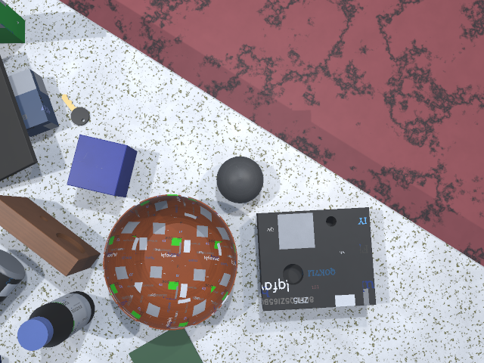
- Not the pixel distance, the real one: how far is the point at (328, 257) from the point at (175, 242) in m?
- 0.188 m
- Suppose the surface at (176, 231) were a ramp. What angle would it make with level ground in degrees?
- 0 deg
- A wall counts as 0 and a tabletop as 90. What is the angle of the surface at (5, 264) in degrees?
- 1 deg
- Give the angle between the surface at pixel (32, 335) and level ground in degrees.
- 0 deg
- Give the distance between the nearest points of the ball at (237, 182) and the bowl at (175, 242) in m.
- 0.022 m
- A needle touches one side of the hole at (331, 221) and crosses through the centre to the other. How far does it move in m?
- 0.012 m
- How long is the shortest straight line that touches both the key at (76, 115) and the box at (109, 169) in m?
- 0.025 m
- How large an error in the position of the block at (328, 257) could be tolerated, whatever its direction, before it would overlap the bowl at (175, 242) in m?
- 0.027 m
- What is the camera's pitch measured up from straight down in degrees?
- 4 deg
